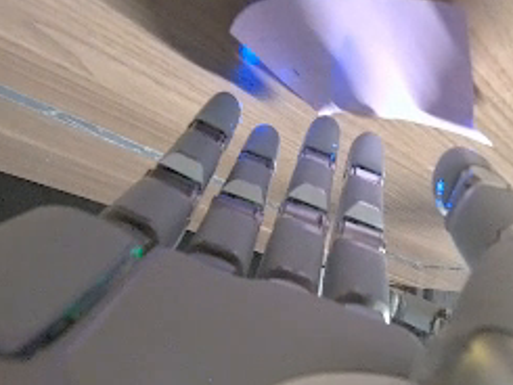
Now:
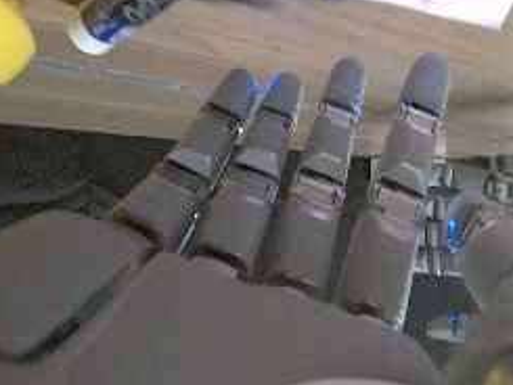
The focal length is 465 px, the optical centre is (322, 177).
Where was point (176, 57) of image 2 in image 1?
[39, 66]
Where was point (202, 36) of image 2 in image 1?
[62, 40]
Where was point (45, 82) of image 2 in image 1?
out of view
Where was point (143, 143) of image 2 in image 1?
[33, 188]
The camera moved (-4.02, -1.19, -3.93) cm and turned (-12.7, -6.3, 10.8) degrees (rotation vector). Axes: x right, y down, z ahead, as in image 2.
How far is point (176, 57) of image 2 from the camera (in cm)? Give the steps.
Match in image 1: (39, 66)
Lens distortion: small, but non-square pixels can throw off triangulation
Depth by eye ≈ 26.2 cm
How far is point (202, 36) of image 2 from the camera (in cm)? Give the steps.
Match in image 1: (62, 40)
Lens distortion: small, but non-square pixels can throw off triangulation
Depth by eye ≈ 23.2 cm
